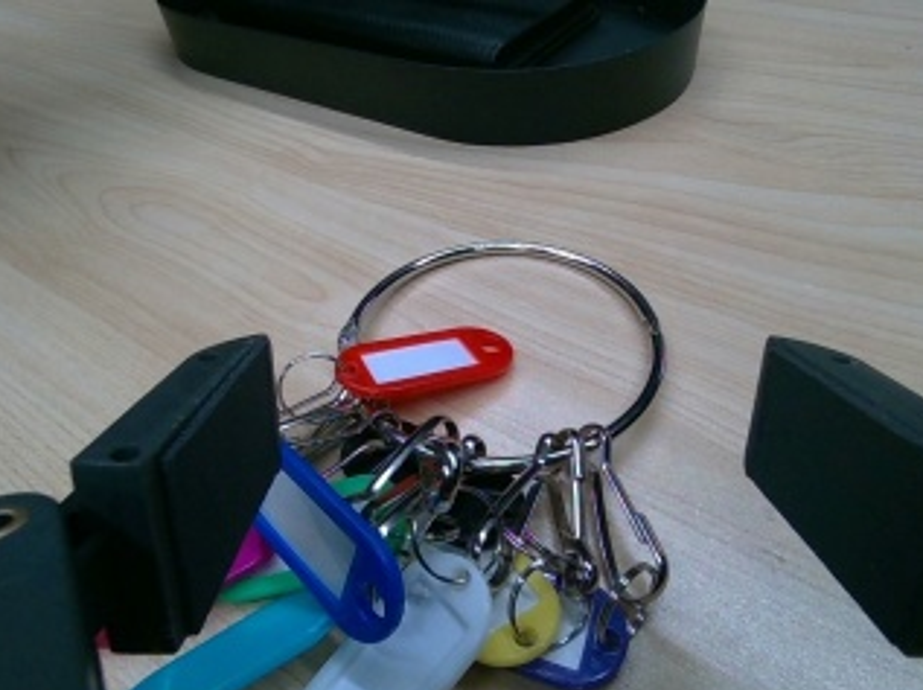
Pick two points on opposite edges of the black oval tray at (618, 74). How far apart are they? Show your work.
True size ≈ 23.1 cm
Opposite edges: (202, 72), (691, 72)
Size in pixels = 691 − 202 = 489 px
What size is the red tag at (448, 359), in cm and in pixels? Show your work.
True size ≈ 4.6 cm
Opposite edges: (339, 379), (511, 348)
Size in pixels = √((511 − 339)² + (379 − 348)²) = 175 px
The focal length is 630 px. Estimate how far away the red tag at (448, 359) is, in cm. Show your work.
Distance from the camera = focal length × true size / size in pixels = 630 × 4.6 / 175 = 16.6 cm
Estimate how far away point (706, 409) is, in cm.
15.5
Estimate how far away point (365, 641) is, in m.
0.106
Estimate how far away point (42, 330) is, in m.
0.196
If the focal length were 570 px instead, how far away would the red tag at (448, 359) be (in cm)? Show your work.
Distance from the camera = focal length × true size / size in pixels = 570 × 4.6 / 175 = 15.0 cm
